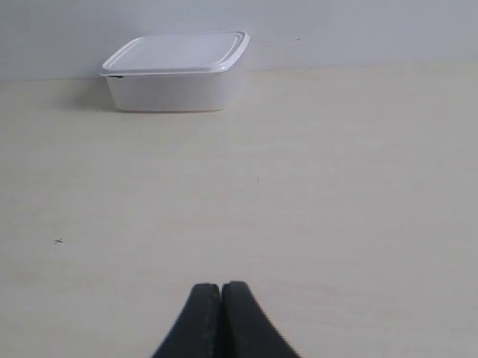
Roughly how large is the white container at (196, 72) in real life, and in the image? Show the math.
Real size ~ 19.3 cm
Edges: (103, 76), (247, 70)
Size in the image = sqrt((247 - 103)**2 + (76 - 70)**2) = 144 px
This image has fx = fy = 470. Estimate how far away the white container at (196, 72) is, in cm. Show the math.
Distance from the camera = focal length * real size / size in the image = 470 * 19.3 / 144 = 63.0 cm
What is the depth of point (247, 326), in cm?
9.2
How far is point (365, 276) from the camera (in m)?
0.35
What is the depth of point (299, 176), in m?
0.47
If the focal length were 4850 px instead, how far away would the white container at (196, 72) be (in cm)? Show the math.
Distance from the camera = focal length * real size / size in the image = 4850 * 19.3 / 144 = 650.0 cm
